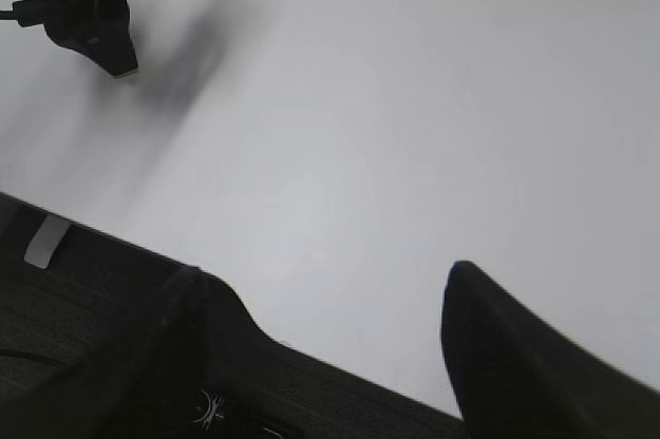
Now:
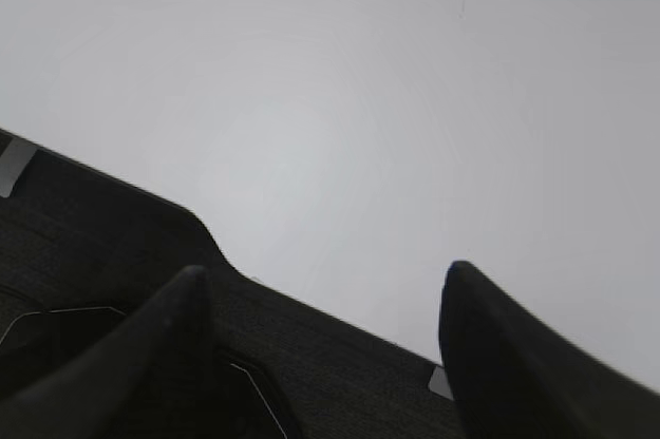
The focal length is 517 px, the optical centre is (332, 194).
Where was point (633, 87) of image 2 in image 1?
[634, 140]
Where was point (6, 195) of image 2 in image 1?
[44, 266]
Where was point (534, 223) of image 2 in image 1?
[550, 276]
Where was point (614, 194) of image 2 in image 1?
[625, 244]
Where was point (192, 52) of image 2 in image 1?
[220, 132]
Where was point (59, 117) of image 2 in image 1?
[101, 198]
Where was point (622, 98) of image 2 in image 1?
[625, 152]
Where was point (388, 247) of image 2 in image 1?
[409, 306]
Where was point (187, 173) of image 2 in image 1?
[218, 243]
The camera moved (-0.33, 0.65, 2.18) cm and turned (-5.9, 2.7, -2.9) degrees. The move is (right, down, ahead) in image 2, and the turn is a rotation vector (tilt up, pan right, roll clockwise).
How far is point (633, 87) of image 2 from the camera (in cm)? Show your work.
Same point in image 1: (634, 140)
Lens distortion: small
With the camera's turn undone = (634, 140) rotated by (5.9, -2.7, 2.9) degrees = (610, 102)
Shift in x = 610 - 633 = -23 px
Pixels from centre = 610 - 332 = 278 px
Depth = (focal length * move right - pixels from centre * move ahead) / shift = (517 * (-0.33) - 278 * 2.18) / (-23) = (-170.61 - 606.04) / (-23) = -776.65 / (-23) = 33.8 cm
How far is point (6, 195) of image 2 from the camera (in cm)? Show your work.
Same point in image 1: (44, 266)
Lens distortion: small
With the camera's turn undone = (44, 266) rotated by (5.9, -2.7, 2.9) degrees = (12, 198)
Shift in x = 12 - 6 = 6 px, too small to triangulate
Depth ≈ 107.0 cm
